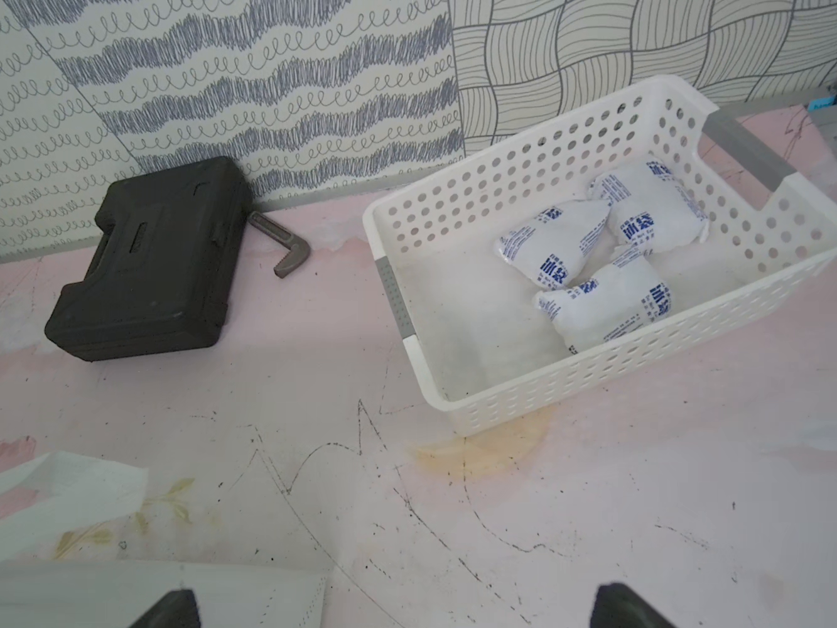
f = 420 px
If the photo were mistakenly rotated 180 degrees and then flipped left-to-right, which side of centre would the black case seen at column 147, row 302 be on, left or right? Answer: left
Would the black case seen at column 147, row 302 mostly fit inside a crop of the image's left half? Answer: yes
